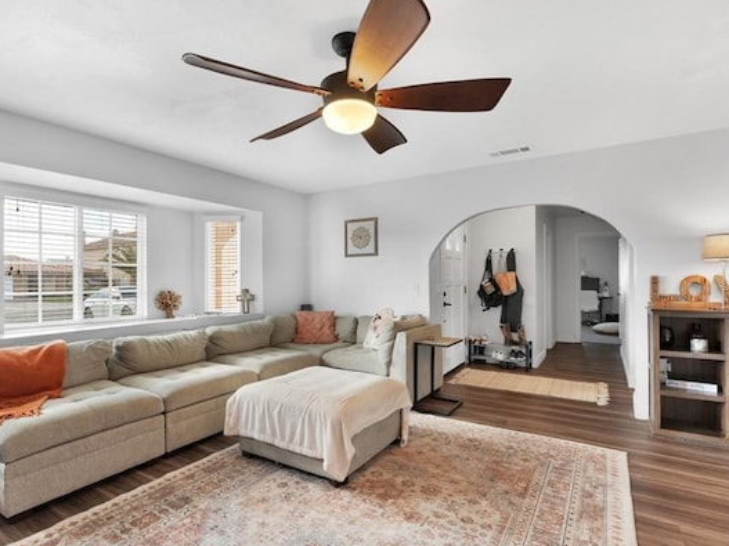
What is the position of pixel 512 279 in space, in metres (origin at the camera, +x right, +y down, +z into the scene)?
(2.26, 0.11, 6.18)

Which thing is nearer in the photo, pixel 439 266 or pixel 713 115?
pixel 713 115

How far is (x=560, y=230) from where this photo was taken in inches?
321

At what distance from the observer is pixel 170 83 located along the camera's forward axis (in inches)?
99.5

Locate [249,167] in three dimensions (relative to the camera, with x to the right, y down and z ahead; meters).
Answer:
(-1.31, -1.19, 4.48)

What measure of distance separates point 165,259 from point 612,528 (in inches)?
190

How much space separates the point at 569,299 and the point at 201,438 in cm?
732

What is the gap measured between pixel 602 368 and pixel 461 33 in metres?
5.46

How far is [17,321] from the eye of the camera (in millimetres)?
3506

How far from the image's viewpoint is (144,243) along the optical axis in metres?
4.58

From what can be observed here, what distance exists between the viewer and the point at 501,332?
6.29 metres

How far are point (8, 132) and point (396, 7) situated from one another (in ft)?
10.4

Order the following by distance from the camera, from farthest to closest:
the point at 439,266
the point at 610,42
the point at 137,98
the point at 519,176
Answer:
1. the point at 439,266
2. the point at 519,176
3. the point at 137,98
4. the point at 610,42

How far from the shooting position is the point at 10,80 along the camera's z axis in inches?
96.4

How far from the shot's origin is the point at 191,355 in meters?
3.93

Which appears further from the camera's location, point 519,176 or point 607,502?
point 519,176

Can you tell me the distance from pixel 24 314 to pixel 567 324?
28.2 feet

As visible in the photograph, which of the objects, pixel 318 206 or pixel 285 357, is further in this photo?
pixel 318 206

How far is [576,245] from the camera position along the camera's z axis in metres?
7.95

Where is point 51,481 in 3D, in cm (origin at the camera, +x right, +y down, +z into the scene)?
(-188, 126, 230)

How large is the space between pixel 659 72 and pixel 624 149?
1483 mm

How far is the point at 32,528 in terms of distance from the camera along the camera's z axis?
2093 millimetres

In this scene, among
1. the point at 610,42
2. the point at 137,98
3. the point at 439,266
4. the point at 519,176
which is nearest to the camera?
the point at 610,42
